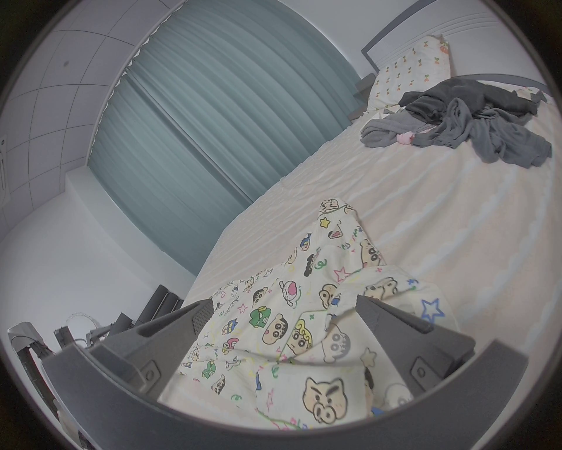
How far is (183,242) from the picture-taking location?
1.888 metres

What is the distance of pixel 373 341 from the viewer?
0.116 m

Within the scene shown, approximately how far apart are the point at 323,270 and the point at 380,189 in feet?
0.735

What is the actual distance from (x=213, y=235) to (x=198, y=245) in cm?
33.1

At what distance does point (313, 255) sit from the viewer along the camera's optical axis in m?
0.273

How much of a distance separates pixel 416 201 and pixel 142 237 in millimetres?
2831

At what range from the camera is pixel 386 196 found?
0.260 m

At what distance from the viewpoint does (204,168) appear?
142.3cm

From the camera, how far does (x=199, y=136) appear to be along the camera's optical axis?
4.134ft

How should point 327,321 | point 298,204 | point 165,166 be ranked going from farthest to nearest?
point 165,166 → point 298,204 → point 327,321

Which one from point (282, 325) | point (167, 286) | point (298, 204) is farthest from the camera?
point (167, 286)

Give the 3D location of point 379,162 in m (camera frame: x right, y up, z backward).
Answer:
(0.273, 0.172, -0.354)

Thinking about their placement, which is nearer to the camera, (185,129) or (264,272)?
(264,272)

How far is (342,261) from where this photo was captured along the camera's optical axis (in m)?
0.216

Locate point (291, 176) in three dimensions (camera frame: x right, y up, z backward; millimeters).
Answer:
(74, 345, -1044)

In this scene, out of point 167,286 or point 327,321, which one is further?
point 167,286

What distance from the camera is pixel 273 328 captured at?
0.729 ft

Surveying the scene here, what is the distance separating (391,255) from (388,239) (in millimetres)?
30

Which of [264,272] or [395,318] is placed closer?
[395,318]

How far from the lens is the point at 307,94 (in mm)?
1095

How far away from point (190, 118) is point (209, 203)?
3.037 feet

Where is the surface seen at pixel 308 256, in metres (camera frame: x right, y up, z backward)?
(0.053, -0.060, -0.288)

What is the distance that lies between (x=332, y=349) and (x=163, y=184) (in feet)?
6.786
